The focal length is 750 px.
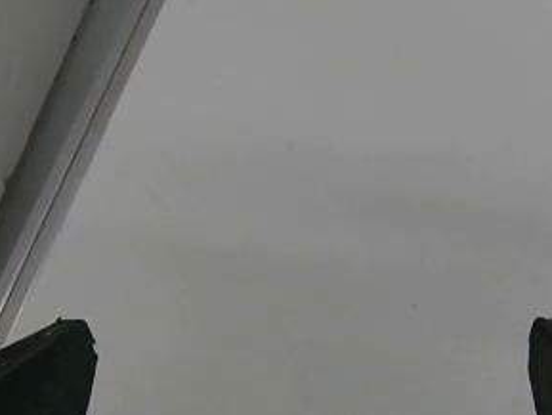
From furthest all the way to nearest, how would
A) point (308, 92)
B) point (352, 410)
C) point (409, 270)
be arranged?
1. point (308, 92)
2. point (409, 270)
3. point (352, 410)

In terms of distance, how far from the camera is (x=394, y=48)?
356 mm

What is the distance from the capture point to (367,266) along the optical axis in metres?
0.304

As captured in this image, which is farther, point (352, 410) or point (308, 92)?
point (308, 92)

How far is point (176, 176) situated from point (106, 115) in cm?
6.1

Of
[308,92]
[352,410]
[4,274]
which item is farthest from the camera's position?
[4,274]

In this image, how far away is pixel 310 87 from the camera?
35.9cm

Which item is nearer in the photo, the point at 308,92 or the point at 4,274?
the point at 308,92

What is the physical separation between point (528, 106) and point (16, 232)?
29.3 cm

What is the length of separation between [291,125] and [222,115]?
0.037 metres

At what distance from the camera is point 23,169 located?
471 millimetres

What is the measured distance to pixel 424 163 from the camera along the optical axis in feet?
1.050

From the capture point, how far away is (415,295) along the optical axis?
292 mm

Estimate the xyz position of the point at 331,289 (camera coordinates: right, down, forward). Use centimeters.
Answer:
(2.3, 3.4, 30.4)

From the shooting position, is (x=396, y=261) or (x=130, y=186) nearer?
(x=396, y=261)

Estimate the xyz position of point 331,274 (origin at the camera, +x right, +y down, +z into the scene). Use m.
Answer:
(0.023, 0.028, 0.308)

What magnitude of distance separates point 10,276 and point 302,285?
0.186 meters

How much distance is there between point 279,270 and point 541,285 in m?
0.107

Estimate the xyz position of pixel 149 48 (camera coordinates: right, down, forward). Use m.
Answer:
(-0.065, -0.083, 0.405)

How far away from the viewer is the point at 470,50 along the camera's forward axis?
0.342 m

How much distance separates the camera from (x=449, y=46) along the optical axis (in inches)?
13.62

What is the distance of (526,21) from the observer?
1.117ft

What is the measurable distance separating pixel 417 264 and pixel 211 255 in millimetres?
91
